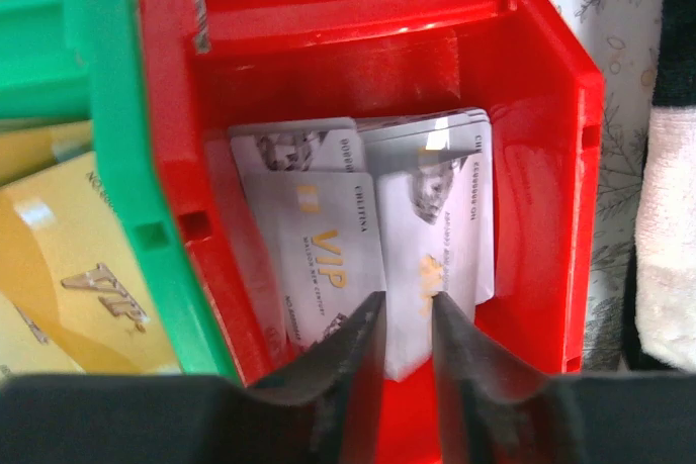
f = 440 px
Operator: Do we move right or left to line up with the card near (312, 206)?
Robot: left
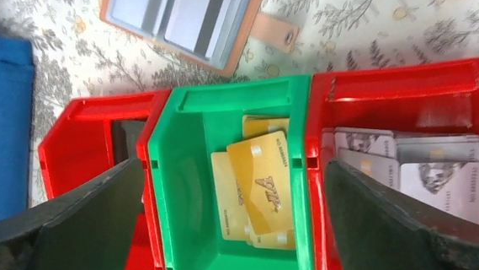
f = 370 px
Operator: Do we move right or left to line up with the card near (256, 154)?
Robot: right
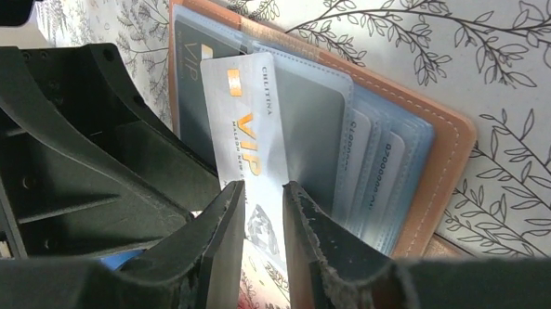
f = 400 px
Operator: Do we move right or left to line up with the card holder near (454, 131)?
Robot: right
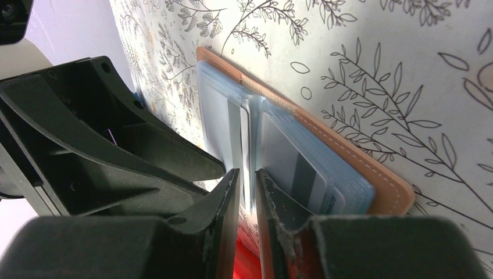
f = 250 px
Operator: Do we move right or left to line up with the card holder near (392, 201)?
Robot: right
